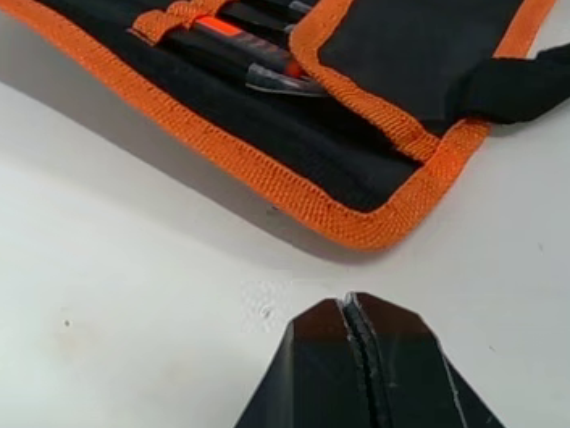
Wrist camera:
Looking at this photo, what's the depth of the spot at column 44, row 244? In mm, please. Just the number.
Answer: 162
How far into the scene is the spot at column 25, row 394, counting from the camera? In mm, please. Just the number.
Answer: 136
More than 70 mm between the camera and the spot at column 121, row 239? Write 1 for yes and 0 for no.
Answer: 1
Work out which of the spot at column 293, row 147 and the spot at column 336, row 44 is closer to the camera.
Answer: spot at column 293, row 147
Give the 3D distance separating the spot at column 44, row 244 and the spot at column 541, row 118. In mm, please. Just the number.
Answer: 149
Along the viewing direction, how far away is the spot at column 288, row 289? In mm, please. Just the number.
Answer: 154
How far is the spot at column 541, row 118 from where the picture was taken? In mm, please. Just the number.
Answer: 196
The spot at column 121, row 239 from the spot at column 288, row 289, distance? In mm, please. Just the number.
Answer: 45
